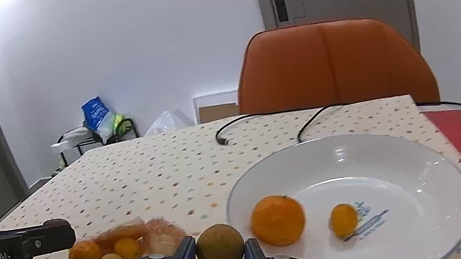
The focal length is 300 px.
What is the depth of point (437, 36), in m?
1.052
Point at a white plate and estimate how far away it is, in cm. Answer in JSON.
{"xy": [412, 199], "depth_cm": 22.8}
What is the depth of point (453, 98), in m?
1.045
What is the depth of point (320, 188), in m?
0.285
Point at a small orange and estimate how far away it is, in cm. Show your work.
Position in the image: (278, 221)
Endpoints: (251, 220), (305, 220)
Size in pixels = 305 - 251 = 54 px
Actual size ≈ 4.1 cm
Depth = focal length · actual size / size in pixels = 300 · 4.1 / 54 = 22.8 cm
